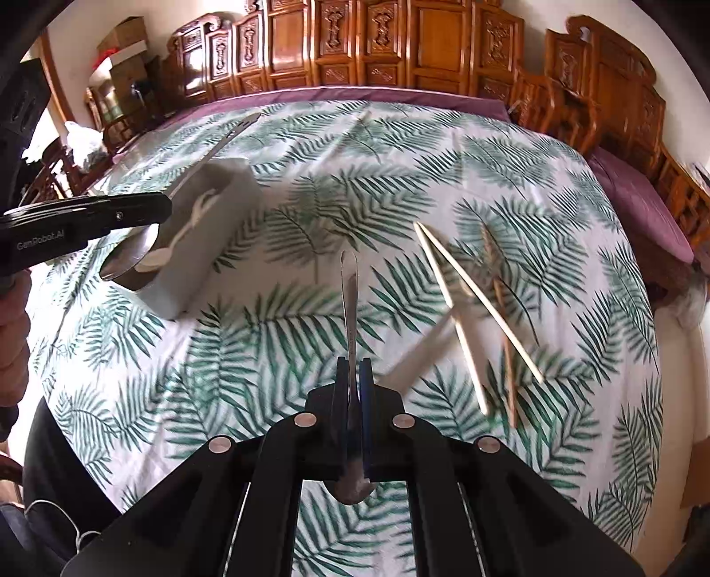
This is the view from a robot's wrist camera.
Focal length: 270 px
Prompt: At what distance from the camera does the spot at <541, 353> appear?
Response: 192 mm

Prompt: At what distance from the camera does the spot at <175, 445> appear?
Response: 170 mm

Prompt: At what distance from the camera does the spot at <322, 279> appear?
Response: 247 mm

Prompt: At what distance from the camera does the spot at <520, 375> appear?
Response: 185 mm

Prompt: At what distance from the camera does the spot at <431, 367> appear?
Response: 197 mm

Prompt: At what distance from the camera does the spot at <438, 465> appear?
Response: 60 mm

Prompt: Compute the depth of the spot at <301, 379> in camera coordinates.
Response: 199 mm

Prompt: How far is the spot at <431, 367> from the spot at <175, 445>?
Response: 222 mm

